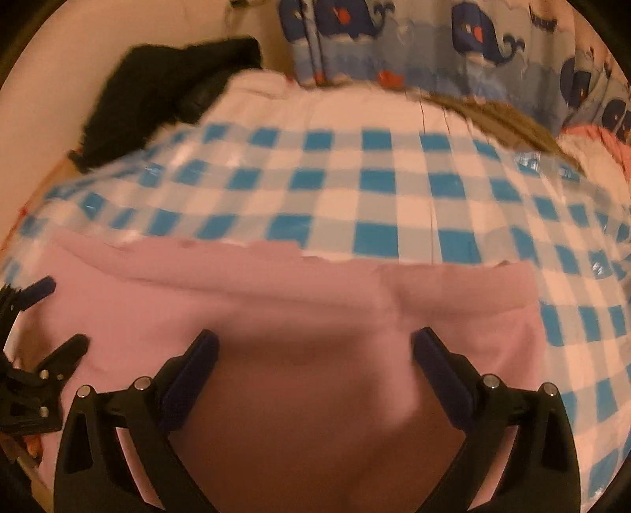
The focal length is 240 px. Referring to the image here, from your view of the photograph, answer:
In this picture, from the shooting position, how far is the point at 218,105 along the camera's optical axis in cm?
44.5

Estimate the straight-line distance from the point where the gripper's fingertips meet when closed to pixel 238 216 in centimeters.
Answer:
24.3

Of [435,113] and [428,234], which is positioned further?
[435,113]

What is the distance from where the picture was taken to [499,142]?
1.153 ft

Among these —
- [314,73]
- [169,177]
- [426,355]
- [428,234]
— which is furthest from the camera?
[314,73]

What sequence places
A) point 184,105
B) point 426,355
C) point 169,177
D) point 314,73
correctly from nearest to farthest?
point 426,355
point 169,177
point 184,105
point 314,73

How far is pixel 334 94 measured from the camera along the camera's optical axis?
1.513ft

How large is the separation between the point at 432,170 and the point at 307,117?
0.273 m

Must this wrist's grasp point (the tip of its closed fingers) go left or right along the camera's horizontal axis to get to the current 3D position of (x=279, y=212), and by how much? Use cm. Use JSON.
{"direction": "left", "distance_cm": 5.1}

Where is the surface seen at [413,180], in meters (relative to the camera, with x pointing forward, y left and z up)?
(0.328, -0.144, 0.125)

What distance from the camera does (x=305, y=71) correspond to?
58.2 centimetres

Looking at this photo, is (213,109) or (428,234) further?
(213,109)

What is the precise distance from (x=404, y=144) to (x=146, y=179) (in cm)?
47.8

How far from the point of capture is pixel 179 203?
34.1 centimetres

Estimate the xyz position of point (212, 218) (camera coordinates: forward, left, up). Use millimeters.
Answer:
(321, 150, 66)

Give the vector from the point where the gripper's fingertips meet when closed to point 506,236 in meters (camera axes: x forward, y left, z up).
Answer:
(0.114, -0.245, 0.072)

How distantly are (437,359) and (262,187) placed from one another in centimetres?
33.0

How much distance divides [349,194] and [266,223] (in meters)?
0.117

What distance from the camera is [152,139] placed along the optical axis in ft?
1.562

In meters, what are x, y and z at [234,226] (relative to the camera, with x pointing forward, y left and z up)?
(0.309, 0.110, 0.051)

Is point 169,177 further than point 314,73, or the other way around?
point 314,73

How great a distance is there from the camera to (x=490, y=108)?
411 millimetres

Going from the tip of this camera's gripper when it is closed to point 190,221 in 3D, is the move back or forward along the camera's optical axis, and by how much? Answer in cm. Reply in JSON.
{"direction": "forward", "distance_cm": 19.1}

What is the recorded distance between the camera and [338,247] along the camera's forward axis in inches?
10.71

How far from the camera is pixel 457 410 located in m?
0.065

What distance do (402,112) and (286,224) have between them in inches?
14.25

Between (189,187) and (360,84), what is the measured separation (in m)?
0.618
